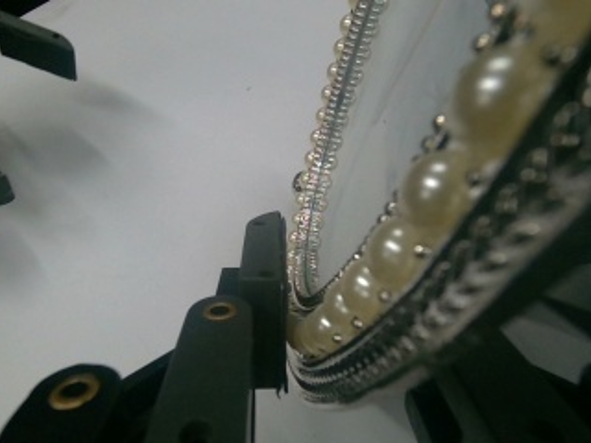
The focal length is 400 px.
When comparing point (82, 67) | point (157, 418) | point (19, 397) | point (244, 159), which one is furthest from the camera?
point (82, 67)

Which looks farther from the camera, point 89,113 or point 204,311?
point 89,113

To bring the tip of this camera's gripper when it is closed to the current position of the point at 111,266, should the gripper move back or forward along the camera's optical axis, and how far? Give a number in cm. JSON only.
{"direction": "forward", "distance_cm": 6.6}

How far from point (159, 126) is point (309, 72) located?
94mm

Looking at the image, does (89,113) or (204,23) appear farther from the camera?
(204,23)

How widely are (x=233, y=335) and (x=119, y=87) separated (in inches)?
10.31

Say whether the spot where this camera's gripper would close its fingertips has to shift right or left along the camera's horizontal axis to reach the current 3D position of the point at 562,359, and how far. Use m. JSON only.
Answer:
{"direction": "right", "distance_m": 0.073}

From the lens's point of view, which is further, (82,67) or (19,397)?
(82,67)

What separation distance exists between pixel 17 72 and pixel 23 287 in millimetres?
226

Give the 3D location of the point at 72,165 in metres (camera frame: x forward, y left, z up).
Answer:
(0.230, 0.131, 0.033)

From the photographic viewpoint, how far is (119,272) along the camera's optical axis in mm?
176

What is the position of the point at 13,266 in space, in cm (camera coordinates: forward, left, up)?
(19.0, 13.8, -2.2)

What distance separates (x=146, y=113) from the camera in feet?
0.806

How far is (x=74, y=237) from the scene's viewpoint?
0.194 metres

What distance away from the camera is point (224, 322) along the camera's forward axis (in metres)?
0.066

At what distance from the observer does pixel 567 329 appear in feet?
0.423

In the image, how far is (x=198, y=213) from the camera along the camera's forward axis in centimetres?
18.8

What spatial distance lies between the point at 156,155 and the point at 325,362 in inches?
6.91

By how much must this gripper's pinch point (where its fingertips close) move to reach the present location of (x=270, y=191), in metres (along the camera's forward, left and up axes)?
(0.075, 0.016, 0.021)

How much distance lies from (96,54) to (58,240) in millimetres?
185

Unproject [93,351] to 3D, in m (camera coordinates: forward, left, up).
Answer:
(0.154, 0.080, -0.051)

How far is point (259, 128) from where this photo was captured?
0.216m

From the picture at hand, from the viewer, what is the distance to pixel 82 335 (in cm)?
16.0

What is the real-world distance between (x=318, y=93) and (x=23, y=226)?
175 millimetres

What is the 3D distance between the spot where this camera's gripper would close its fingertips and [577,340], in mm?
89

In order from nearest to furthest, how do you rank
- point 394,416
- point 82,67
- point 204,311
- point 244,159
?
point 204,311 < point 394,416 < point 244,159 < point 82,67

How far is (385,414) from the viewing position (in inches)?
4.70
